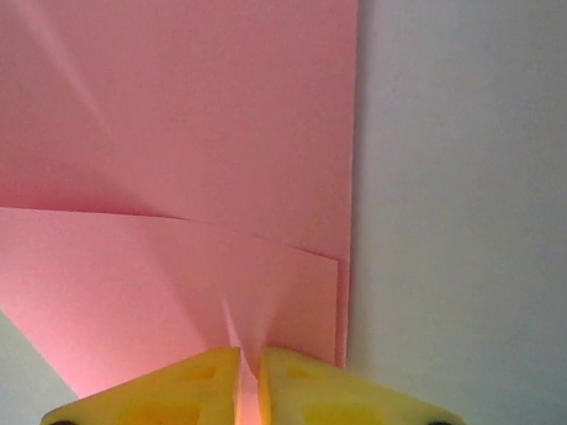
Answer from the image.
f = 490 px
| lens-to-spot at (520,261) distance (centimetres) | 6.8 |
| the spot at (322,354) distance from lens (centimetres) | 8.6 |
| the sheet seen at (164,111) depth estimate (centimetres) | 8.5 |
| measured depth of the spot at (343,253) (centimetres) | 7.8 |
| viewer distance to the spot at (130,51) (centimetres) | 8.4 |
